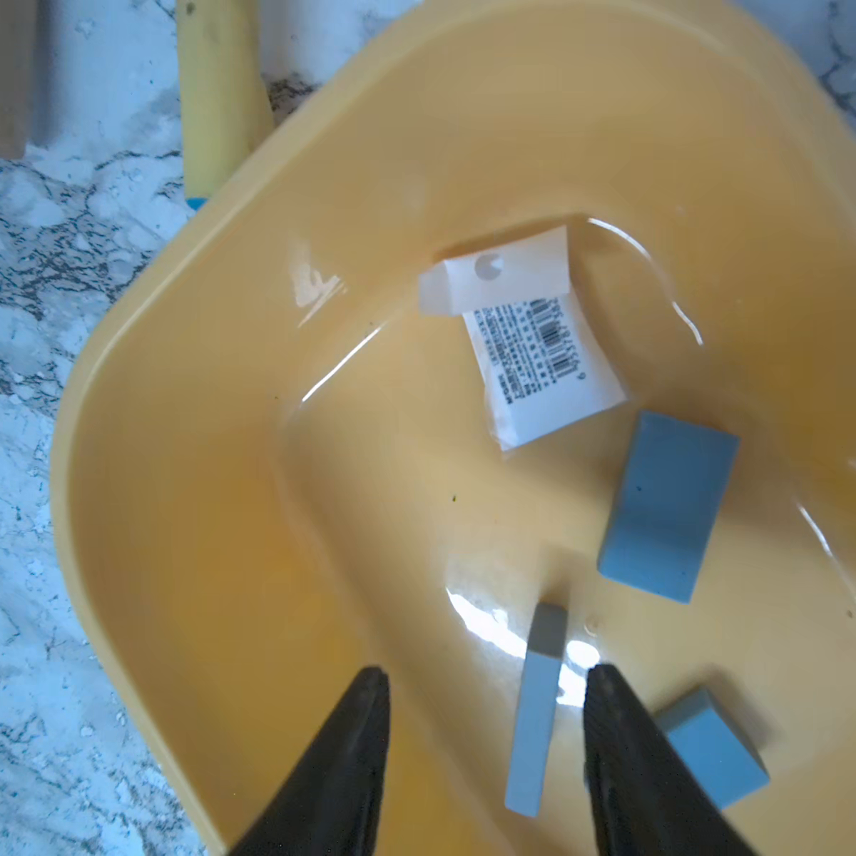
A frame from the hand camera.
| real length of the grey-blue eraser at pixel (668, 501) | 1.7 in |
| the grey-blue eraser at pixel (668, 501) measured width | 1.0 in |
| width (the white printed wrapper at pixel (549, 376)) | 1.2 in |
